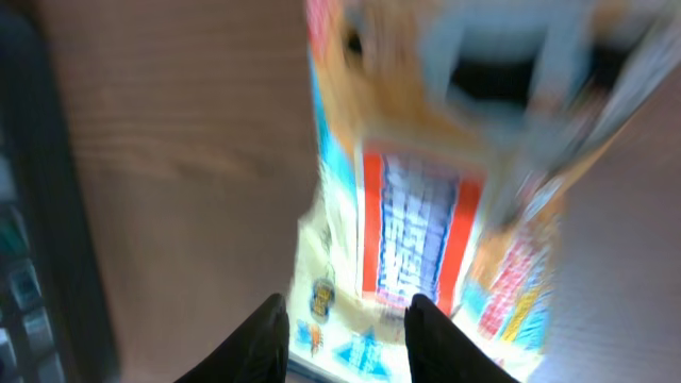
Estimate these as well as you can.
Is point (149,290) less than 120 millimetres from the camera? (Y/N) N
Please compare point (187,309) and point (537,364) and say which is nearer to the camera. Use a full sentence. Comparing point (187,309) with point (537,364), the nearer to the camera is point (537,364).
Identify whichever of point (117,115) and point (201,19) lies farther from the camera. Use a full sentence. Comparing how far point (117,115) and point (201,19) are from the camera, the farther is point (117,115).
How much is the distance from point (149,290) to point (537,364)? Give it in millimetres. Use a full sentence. Point (149,290) and point (537,364) are 264 millimetres apart.
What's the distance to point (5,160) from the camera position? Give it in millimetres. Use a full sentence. The camera is separated from point (5,160) by 213 millimetres.
